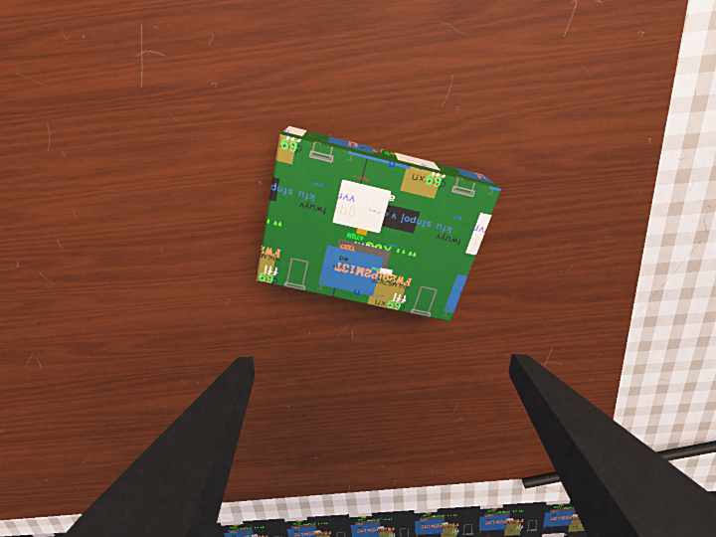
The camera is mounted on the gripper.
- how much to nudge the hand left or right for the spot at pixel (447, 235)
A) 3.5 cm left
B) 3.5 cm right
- B
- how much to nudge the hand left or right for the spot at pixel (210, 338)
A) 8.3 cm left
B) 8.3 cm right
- A
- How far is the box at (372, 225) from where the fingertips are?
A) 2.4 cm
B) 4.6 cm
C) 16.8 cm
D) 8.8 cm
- D
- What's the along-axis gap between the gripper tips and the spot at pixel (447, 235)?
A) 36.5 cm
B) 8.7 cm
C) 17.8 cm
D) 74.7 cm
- B
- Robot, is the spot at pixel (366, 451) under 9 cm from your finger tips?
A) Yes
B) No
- B
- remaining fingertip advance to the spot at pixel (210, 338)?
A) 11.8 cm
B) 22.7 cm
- A
